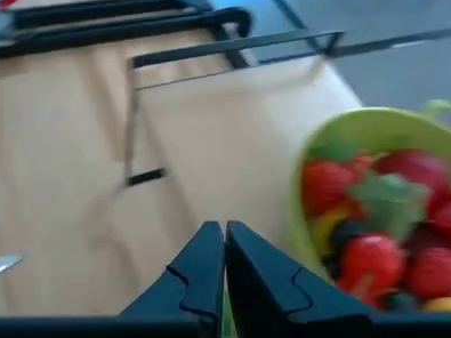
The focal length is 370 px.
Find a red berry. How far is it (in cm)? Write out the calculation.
Pixel: (437, 276)
Edge pixels: (432, 248), (439, 297)
Apparent span = sqrt((439 - 432)**2 + (297 - 248)**2) = 49 px
True span ~ 2.4 cm
Distance from the camera = focal length * true span / apparent span = 370 * 2.4 / 49 = 18.1 cm
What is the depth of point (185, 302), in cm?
6.3
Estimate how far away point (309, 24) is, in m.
2.080
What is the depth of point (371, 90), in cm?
188.0
